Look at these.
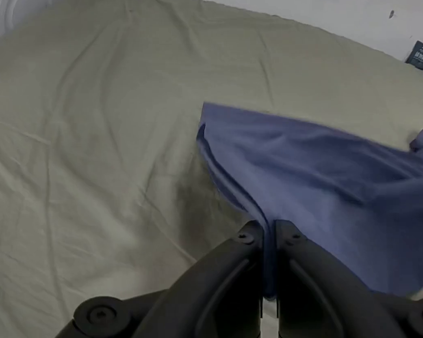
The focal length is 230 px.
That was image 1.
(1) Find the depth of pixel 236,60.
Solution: around 19.2 in
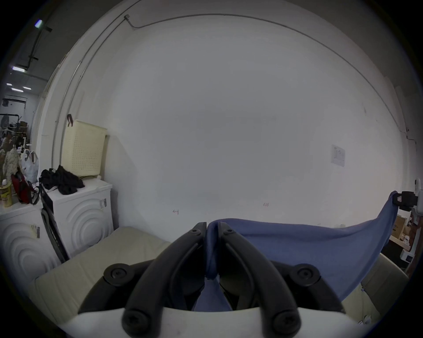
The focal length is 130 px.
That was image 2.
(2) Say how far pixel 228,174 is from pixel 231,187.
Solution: around 3.9 in
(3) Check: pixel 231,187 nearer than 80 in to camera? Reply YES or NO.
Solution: YES
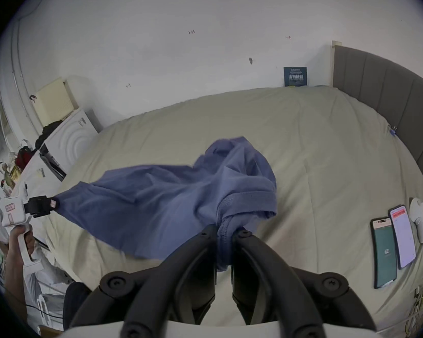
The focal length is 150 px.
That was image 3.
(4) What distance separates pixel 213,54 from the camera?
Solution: around 30.0 in
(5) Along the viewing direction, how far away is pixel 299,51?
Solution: around 24.5 in
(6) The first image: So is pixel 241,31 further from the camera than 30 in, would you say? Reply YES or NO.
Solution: NO
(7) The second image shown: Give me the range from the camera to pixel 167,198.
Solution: around 35.4 in
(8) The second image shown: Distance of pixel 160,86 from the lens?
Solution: around 33.9 in
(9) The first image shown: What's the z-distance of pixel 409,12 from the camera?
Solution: around 23.8 in
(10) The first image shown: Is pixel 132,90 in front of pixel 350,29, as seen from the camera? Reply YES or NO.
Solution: YES
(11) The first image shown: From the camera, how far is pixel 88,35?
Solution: around 19.2 in
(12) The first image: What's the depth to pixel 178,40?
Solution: around 20.3 in
